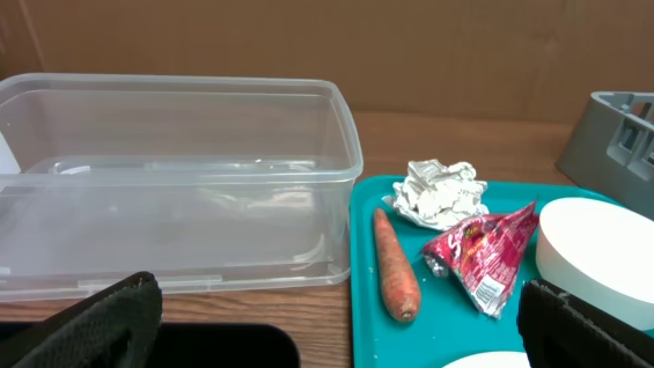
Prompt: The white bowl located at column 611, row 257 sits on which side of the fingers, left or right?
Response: right

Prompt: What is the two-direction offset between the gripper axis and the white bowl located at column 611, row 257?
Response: 0.211 m right, 0.123 m down

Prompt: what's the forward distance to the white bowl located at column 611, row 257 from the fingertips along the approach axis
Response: about 0.158 m

